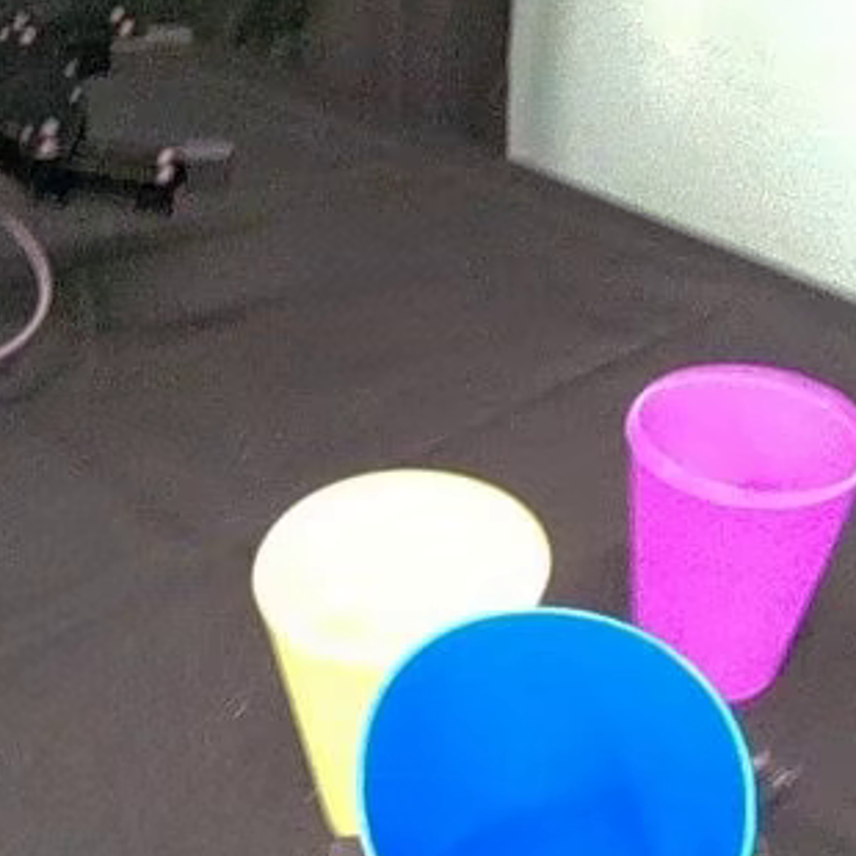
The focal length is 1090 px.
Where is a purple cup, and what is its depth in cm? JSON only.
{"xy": [752, 454], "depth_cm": 31.9}
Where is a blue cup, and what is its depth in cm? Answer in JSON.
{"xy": [561, 818], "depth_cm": 19.0}
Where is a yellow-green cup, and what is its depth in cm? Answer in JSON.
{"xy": [390, 556], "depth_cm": 26.2}
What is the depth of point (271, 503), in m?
0.391
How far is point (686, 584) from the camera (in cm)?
28.8
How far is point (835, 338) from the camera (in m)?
0.500
